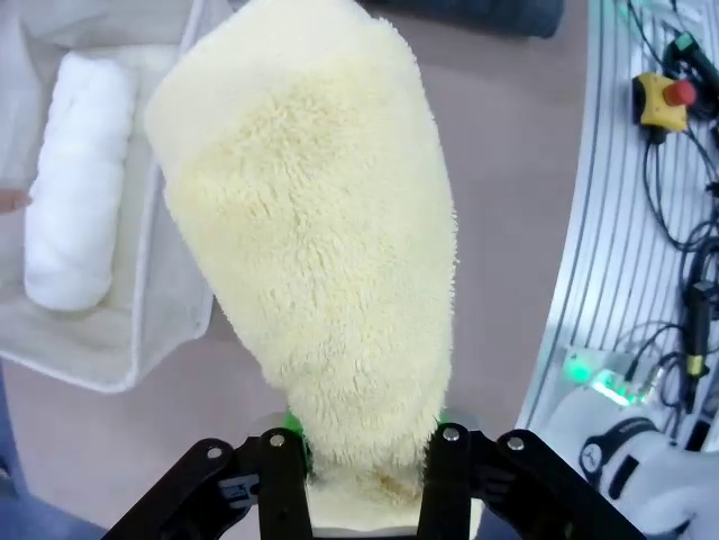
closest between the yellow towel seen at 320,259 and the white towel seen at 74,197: yellow towel
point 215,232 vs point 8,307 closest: point 215,232
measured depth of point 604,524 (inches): 3
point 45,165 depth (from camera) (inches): 10
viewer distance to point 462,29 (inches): 13
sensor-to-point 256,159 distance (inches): 3
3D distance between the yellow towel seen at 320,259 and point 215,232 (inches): 1
